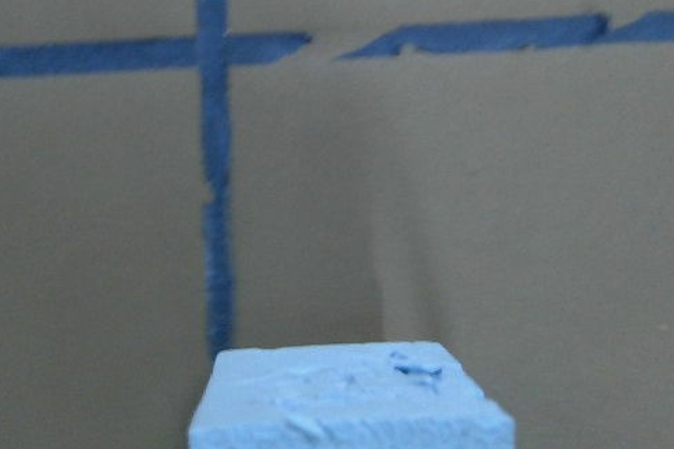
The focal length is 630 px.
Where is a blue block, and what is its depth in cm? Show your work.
Location: (390, 413)
Edges: (195, 413), (505, 413)
Size in pixels = 505 - 195 = 310 px
Physical size: about 6.2 cm
Depth = focal length * physical size / size in pixels = 630 * 6.2 / 310 = 12.6 cm
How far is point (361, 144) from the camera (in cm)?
20.3
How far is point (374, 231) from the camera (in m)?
0.201
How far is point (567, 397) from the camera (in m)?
0.200
